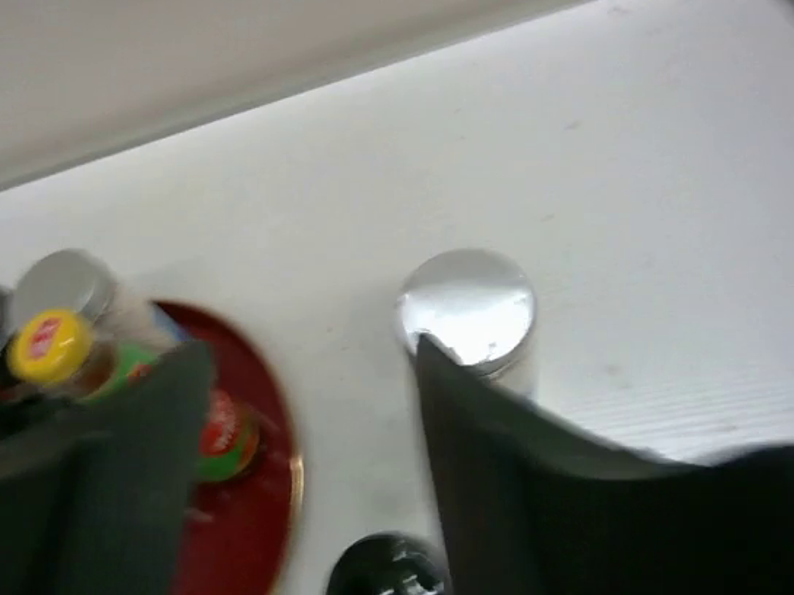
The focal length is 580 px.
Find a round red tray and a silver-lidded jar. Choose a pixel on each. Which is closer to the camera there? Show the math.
Round red tray: pixel (241, 519), depth ≈ 37.5 cm
Silver-lidded jar: pixel (467, 299), depth ≈ 24.6 cm
Depths: 24.6 < 37.5
Closer: silver-lidded jar
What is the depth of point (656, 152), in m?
0.425
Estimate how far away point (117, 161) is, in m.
0.609
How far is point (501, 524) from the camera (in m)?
0.070
